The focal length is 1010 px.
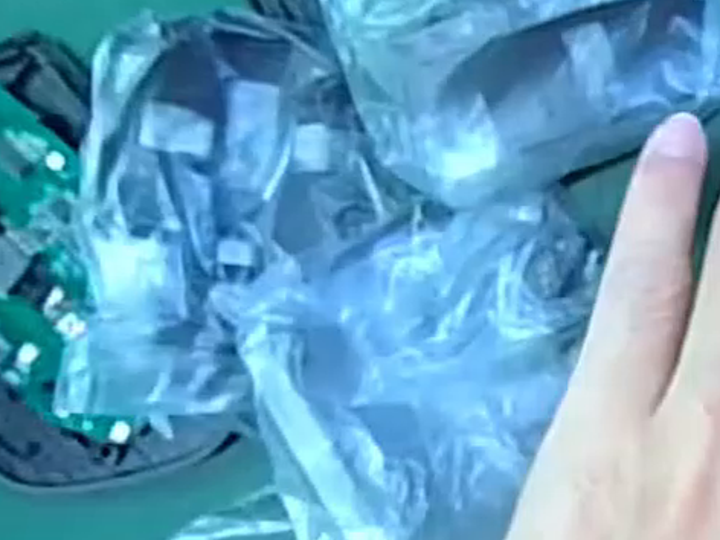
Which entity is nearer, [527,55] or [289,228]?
[527,55]

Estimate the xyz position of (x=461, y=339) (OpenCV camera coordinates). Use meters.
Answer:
(0.020, 0.013, 0.199)

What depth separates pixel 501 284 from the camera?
0.203 m

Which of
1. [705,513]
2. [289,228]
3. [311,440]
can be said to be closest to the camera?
[705,513]

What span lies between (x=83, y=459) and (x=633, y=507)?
137mm

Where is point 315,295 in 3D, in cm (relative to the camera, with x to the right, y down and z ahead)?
(-0.7, 0.4, 19.7)

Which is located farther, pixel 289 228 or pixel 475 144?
pixel 289 228

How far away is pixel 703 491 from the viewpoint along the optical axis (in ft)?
0.455

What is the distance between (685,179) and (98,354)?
0.109 m

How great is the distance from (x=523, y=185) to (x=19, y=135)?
0.112m

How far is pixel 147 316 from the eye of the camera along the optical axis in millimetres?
207

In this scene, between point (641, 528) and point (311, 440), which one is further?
point (311, 440)

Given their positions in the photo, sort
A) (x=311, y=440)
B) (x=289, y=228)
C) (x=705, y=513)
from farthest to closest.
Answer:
(x=289, y=228) → (x=311, y=440) → (x=705, y=513)

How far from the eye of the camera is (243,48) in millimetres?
212

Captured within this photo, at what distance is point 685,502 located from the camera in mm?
139

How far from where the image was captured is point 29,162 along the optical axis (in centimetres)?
24.5

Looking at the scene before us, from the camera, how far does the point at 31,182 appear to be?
245 millimetres

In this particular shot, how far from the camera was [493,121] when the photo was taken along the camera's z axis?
0.625 ft

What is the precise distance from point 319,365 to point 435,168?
0.041m

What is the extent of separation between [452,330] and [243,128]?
0.063 metres

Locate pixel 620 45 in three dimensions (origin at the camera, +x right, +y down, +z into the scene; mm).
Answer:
(49, -43, 186)

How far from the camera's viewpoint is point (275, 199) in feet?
0.705

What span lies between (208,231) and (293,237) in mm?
16
